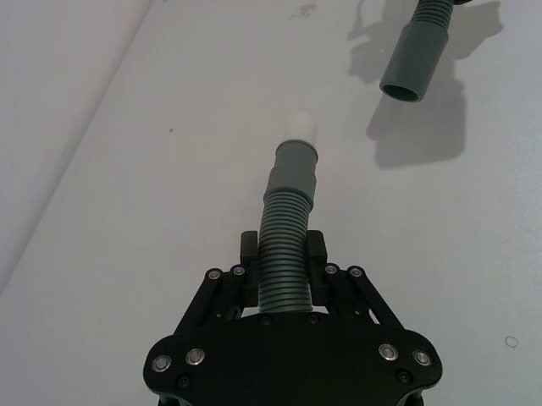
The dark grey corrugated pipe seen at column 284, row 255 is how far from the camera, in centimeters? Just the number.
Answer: 15.0
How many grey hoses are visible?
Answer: Two grey hoses are visible.
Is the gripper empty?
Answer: No, it's holding something.
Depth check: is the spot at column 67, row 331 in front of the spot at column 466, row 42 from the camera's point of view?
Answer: No
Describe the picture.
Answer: A black gripper holds a ribbed grey hose over a plain pale surface, with part of another grey hose and its shadow near the top right.
